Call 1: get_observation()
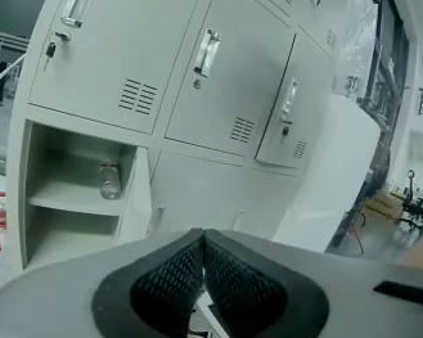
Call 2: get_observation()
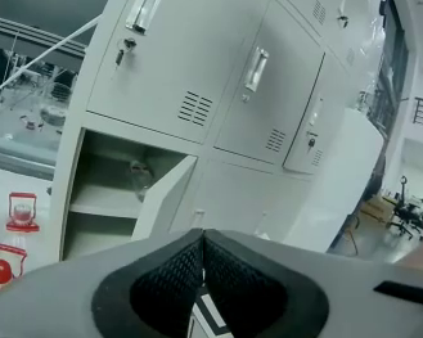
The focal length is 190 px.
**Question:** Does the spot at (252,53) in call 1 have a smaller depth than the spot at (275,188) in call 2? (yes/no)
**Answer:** yes

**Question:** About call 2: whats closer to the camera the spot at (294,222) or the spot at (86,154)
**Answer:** the spot at (86,154)

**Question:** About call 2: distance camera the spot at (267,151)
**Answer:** 58.0 cm

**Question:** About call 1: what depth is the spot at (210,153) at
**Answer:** 50.9 cm

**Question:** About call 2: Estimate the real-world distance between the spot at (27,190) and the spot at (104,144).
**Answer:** 53.4 cm

